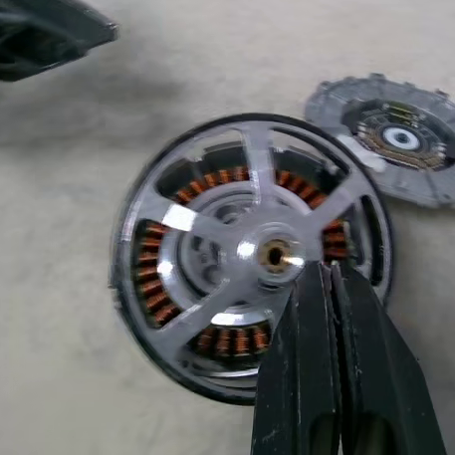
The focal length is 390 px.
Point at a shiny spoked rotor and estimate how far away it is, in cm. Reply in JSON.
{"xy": [255, 196], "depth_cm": 11.3}
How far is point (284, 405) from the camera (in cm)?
6.1
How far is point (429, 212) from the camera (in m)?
0.17
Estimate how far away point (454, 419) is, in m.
0.12
